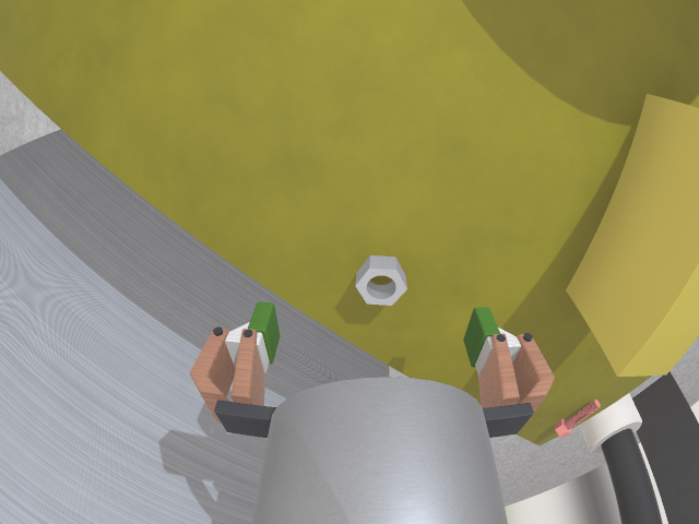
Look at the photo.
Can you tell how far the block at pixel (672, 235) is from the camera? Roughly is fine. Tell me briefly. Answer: Maybe 98 millimeters.
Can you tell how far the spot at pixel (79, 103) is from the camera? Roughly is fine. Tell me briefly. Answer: Maybe 139 millimeters.
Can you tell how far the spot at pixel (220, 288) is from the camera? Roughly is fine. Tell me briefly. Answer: Maybe 555 millimeters.
